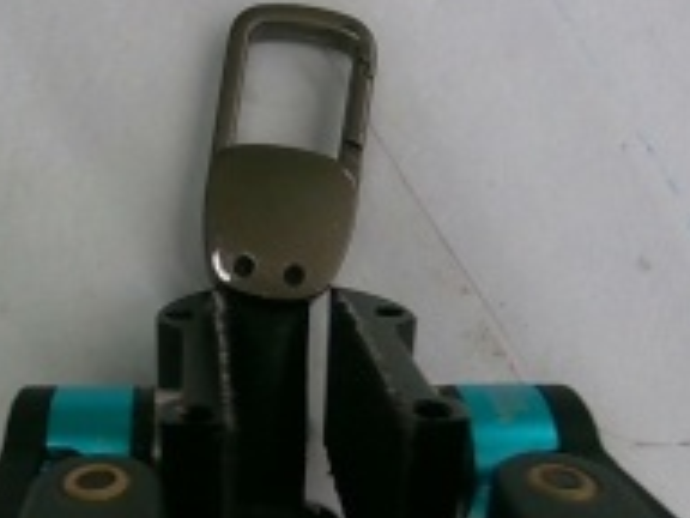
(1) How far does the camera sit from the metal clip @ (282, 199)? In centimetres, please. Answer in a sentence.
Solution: I'd estimate 9.3 centimeters.
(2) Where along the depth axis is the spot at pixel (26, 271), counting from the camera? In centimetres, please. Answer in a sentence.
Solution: The depth is 10.1 centimeters.
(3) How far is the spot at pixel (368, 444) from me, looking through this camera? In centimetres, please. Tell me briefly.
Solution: Estimated at 8.2 centimeters.
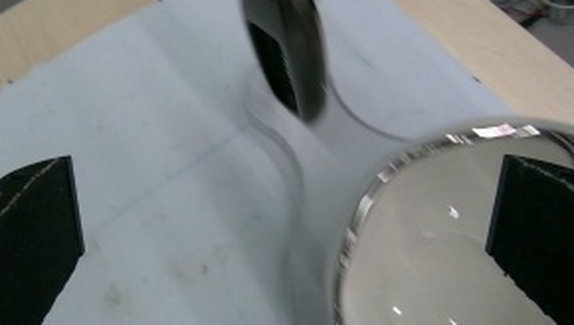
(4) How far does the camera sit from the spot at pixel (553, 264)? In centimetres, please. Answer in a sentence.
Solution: I'd estimate 7.9 centimeters.
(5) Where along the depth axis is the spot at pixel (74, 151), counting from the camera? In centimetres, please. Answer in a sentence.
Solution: The depth is 27.5 centimeters.
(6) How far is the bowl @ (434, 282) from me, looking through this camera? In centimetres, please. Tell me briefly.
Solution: Estimated at 23.2 centimeters.
